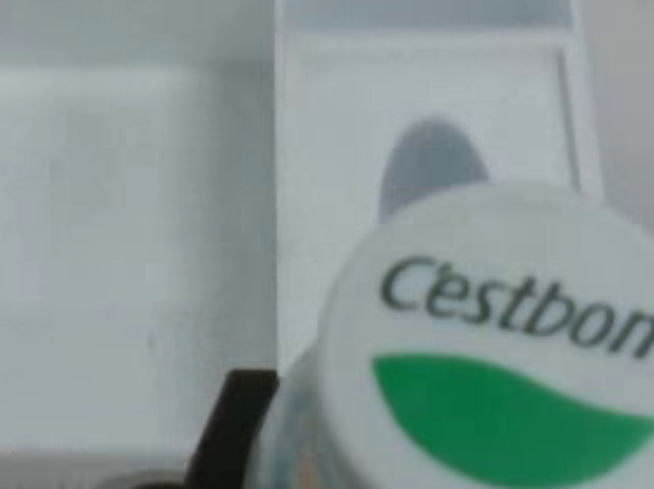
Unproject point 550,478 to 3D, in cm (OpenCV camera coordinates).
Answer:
(2.0, 2.1, 13.4)

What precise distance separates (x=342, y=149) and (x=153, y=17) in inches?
4.20

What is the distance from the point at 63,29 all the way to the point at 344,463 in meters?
0.444

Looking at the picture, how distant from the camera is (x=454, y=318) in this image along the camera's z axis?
143 millimetres

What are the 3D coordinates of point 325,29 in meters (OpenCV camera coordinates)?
(-0.001, -0.085, 0.571)

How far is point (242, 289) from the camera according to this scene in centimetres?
53.9

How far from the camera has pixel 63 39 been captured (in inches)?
22.01

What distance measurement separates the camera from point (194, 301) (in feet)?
1.758

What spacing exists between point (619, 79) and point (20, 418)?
0.272 metres

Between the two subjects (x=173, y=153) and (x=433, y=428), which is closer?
(x=433, y=428)

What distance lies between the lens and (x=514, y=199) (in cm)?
15.3

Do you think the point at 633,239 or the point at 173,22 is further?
the point at 173,22

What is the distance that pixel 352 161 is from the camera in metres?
0.490

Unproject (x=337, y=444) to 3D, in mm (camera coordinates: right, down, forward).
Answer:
(1, 19, 136)

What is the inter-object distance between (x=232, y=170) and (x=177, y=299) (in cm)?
5.9

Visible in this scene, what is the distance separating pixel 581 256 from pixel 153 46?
1.430 ft

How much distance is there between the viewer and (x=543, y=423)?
0.449ft

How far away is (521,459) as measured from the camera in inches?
5.30

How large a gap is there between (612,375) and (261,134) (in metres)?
0.435

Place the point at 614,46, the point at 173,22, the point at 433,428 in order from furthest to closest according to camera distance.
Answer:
1. the point at 614,46
2. the point at 173,22
3. the point at 433,428

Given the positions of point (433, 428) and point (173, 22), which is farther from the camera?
point (173, 22)

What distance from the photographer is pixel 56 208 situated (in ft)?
1.805

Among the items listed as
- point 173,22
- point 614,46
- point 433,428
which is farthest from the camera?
point 614,46
